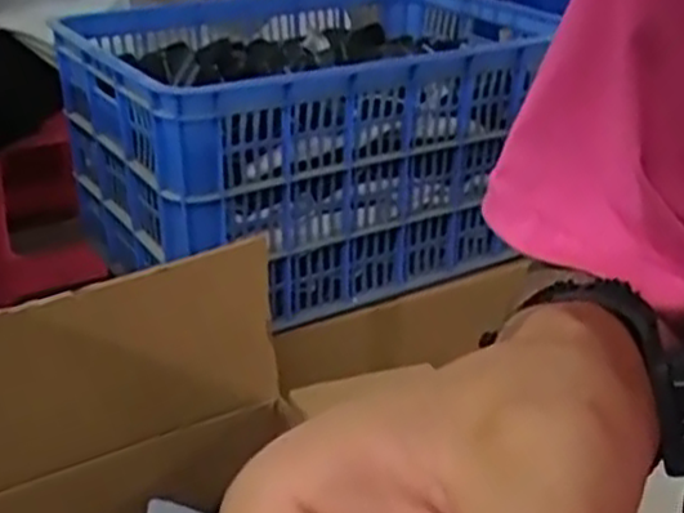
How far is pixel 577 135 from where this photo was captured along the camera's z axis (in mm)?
368

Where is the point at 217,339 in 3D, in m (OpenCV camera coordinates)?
(-0.119, 0.079, 0.826)

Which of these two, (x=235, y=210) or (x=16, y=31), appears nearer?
(x=235, y=210)

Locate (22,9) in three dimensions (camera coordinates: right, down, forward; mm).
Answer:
(-572, -442, 1559)

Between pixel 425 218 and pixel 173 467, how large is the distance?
0.42 meters

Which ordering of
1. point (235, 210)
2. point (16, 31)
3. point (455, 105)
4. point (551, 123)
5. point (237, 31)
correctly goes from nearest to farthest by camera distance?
point (551, 123), point (235, 210), point (455, 105), point (237, 31), point (16, 31)

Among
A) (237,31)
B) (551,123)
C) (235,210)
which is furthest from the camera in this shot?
(237,31)

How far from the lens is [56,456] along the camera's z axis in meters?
0.79

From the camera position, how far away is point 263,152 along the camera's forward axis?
0.90m

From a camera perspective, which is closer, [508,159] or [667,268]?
[667,268]

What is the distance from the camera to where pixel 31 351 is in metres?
0.72

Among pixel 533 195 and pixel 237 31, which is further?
pixel 237 31

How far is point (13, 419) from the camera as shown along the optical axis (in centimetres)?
74.4

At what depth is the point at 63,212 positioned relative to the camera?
225.0 centimetres

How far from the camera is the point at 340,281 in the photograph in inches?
40.41

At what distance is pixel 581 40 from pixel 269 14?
95.6 cm

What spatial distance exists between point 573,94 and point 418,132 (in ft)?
2.08

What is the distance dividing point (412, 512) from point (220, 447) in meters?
0.75

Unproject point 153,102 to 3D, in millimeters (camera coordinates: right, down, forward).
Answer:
(-185, -152, 858)

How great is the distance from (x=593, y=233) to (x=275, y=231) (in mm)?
614

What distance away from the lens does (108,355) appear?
2.508ft

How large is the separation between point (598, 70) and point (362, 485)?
254 mm

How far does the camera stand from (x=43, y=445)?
773 mm
